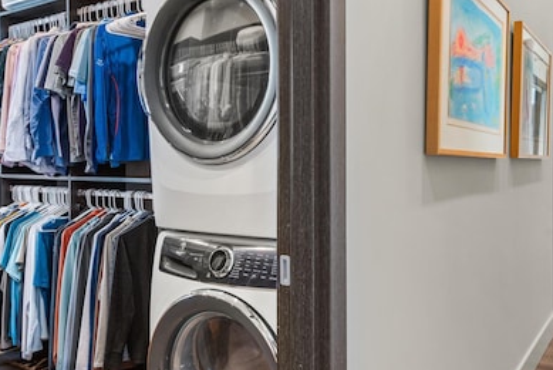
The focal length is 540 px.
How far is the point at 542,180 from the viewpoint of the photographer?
284 cm

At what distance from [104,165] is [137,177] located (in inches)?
9.1

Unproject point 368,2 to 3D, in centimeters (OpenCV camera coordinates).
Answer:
(20, -39, 111)

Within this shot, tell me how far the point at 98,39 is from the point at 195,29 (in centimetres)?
98

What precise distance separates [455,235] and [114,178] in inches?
68.1

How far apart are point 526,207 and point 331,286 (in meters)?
1.84

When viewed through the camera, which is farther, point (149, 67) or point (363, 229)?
point (149, 67)

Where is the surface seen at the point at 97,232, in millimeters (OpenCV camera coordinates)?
(-772, 204, 2432)

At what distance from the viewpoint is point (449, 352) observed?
1.57m

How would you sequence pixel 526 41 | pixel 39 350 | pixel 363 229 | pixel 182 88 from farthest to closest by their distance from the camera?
1. pixel 39 350
2. pixel 526 41
3. pixel 182 88
4. pixel 363 229

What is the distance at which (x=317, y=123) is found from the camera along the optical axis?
3.26 ft

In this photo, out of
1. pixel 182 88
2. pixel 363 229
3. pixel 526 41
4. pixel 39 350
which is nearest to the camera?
pixel 363 229

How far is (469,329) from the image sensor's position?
68.4 inches

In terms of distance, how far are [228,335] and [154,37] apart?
965 mm

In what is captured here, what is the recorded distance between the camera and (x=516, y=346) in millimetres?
2381

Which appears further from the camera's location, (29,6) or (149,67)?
(29,6)

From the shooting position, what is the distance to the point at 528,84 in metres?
2.31

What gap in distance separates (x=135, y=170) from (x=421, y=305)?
192cm

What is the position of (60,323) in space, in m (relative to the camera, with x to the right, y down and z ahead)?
(-0.96, 0.62, 2.54)

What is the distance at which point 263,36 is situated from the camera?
1542 millimetres

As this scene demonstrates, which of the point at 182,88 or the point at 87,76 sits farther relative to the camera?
the point at 87,76

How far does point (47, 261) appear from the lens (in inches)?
107

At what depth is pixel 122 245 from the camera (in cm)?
235
